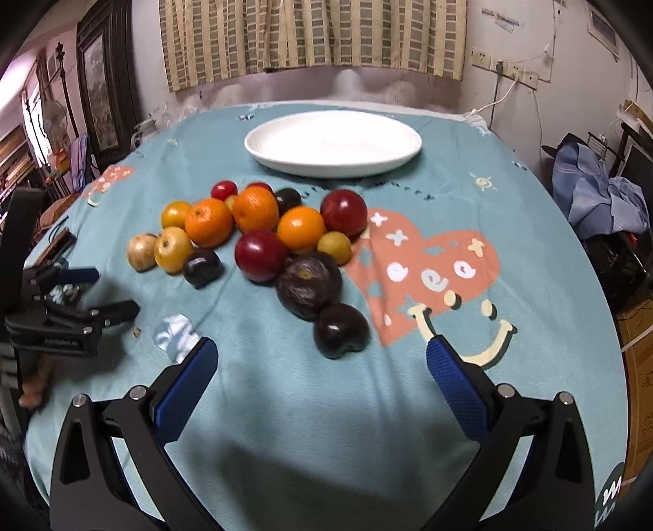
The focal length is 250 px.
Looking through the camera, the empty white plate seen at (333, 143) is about 0.364 metres away.
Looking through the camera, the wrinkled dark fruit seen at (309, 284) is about 0.160 metres away.
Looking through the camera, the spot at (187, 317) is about 0.165 metres away.
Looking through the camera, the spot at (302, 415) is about 0.120 metres away.
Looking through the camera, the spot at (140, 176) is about 0.352 metres away.
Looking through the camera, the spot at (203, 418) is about 0.115 metres away.
